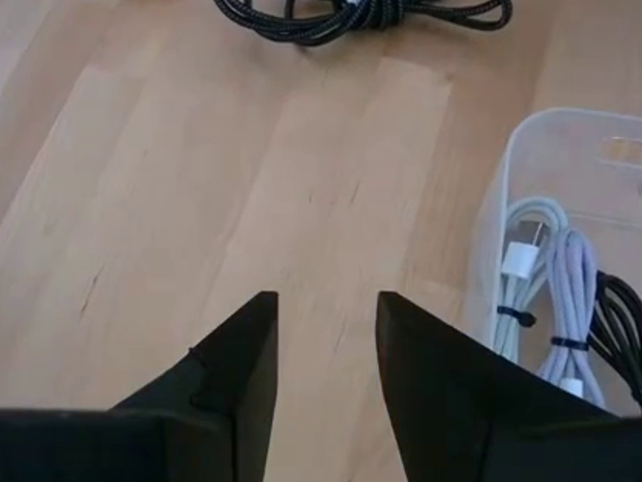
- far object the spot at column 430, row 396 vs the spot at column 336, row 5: the spot at column 336, row 5
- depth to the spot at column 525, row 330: 26.3 centimetres
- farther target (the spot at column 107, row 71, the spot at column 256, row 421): the spot at column 107, row 71
